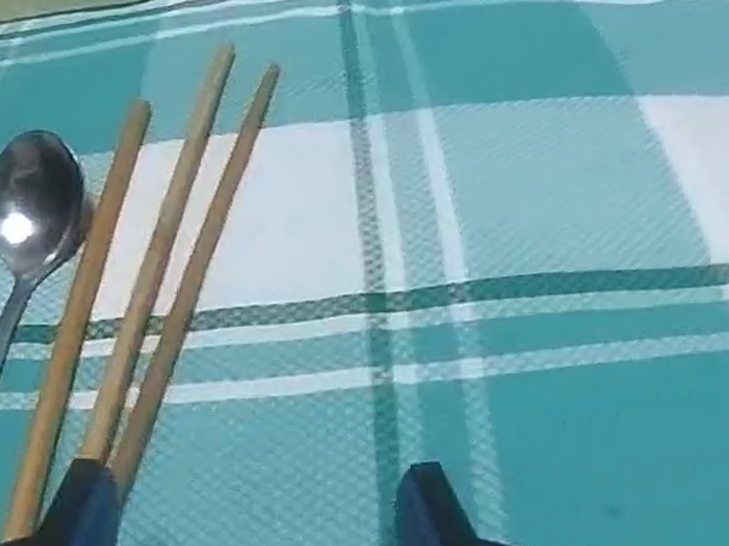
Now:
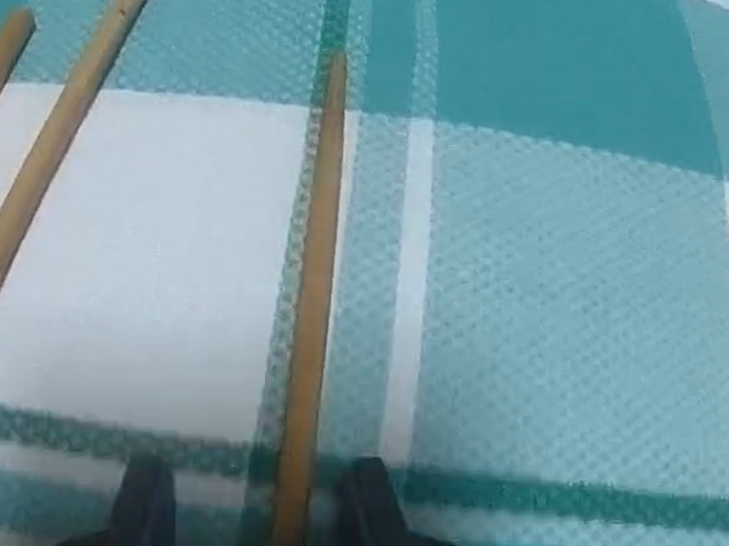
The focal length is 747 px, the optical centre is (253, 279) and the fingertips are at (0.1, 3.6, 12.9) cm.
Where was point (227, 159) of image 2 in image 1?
[301, 157]
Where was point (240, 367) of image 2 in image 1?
[343, 257]
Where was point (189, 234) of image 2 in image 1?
[290, 197]
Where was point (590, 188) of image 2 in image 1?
[544, 120]
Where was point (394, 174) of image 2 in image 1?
[413, 141]
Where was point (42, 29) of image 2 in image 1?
[156, 112]
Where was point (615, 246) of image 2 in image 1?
[570, 146]
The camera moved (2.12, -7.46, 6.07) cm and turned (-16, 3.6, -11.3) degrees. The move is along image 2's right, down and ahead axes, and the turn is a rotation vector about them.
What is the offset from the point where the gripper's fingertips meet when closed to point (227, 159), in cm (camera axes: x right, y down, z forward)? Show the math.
Same point in image 1: (301, 157)
Lens distortion: small
Without the rotation = (301, 157) rotated by (16, -3.6, 11.3) degrees = (303, -63)
Parallax in y = -63 − 159 = -222 px
Pixels from centre = -63 − 279 = -342 px
Depth = (focal length × move down − pixels from centre × move ahead) / parallax = (747 × (-7.46) − (-342) × 6.07) / (-222) = (-5572.62 − (-2075.94)) / (-222) = -3496.68 / (-222) = 15.8 cm
Right of the camera = (x − centre x) × depth / focal length = (227 − 253) × 15.8 / 747 = -0.5 cm
Down from the camera = (y − centre y) × depth / focal length = (159 − 279) × 15.8 / 747 = -2.5 cm
From the fingertips = (right, down, depth) − fingertips = (-0.5, -2.5, 15.8) − (0.1, 3.6, 12.9) = (-0.6, -6.1, 2.9) cm
Between the fingers? no
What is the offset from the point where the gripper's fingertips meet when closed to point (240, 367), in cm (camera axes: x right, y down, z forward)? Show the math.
Same point in image 1: (343, 257)
Lens distortion: small
Without the rotation = (343, 257) rotated by (16, -3.6, 11.3) degrees = (323, 58)
Parallax in y = 58 − 367 = -309 px
Pixels from centre = 58 − 279 = -221 px
Depth = (focal length × move down − pixels from centre × move ahead) / parallax = (747 × (-7.46) − (-221) × 6.07) / (-309) = (-5572.62 − (-1341.47)) / (-309) = -4231.15 / (-309) = 13.7 cm
Right of the camera = (x − centre x) × depth / focal length = (240 − 253) × 13.7 / 747 = -0.2 cm
Down from the camera = (y − centre y) × depth / focal length = (367 − 279) × 13.7 / 747 = 1.6 cm
From the fingertips = (right, down, depth) − fingertips = (-0.2, 1.6, 13.7) − (0.1, 3.6, 12.9) = (-0.3, -2.0, 0.8) cm
Between the fingers? maybe
